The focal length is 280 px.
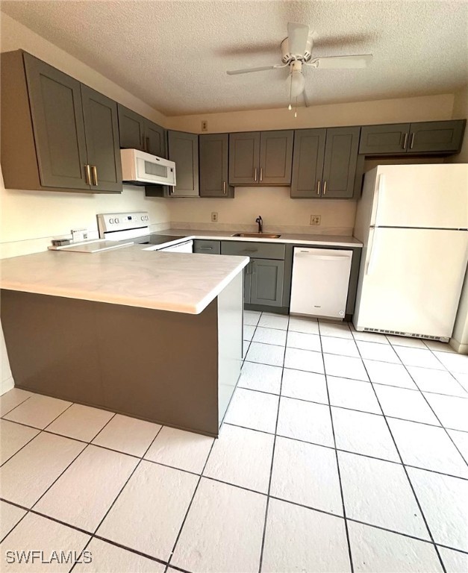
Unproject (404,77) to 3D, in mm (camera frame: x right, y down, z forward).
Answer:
(1489, -1825, 2410)

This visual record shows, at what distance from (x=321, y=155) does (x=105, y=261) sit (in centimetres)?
246

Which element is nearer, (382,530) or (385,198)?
(382,530)

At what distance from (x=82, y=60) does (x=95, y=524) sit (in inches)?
118

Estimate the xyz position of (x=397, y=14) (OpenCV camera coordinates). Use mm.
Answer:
(964, -1605, 1625)

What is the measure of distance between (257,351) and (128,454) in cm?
124

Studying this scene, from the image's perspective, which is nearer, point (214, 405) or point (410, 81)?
point (214, 405)

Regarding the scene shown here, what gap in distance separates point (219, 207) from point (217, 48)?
1.79 m

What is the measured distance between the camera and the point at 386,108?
9.54 ft

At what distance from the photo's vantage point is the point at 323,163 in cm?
294

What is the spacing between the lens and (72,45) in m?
1.97

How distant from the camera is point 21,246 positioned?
5.94 ft

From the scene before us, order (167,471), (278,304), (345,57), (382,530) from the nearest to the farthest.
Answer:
(382,530) < (167,471) < (345,57) < (278,304)

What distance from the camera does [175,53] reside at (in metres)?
2.04

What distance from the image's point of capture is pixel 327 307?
2.95 metres

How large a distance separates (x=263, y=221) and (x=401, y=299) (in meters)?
1.80

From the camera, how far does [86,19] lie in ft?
5.56

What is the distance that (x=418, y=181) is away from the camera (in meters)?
2.22

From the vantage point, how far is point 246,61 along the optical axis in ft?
7.10

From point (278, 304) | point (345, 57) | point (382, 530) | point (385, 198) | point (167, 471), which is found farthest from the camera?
point (278, 304)

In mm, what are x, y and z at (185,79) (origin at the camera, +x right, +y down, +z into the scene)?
(-435, -1858, 2471)

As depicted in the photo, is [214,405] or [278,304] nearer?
[214,405]

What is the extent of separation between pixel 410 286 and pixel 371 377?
3.25 ft
